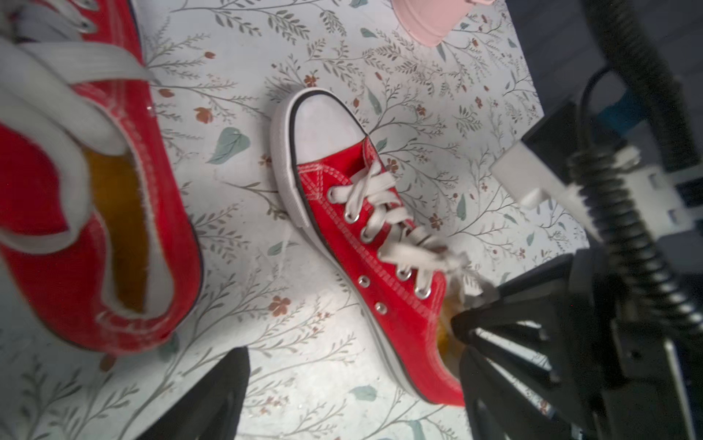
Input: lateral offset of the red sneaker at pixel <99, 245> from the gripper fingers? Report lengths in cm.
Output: left by 10.7
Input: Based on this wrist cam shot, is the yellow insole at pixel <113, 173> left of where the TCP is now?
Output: yes
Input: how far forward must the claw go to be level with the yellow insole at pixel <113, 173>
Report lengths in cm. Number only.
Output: 4.3
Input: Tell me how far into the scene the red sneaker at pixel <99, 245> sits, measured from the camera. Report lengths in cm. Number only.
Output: 10.5
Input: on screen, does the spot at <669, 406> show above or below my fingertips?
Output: below
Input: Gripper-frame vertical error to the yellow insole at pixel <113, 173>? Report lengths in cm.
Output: up by 5.7
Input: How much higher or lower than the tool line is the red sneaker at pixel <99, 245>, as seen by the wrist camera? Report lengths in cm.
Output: up by 3.2
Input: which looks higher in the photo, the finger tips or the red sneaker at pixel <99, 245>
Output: the red sneaker at pixel <99, 245>
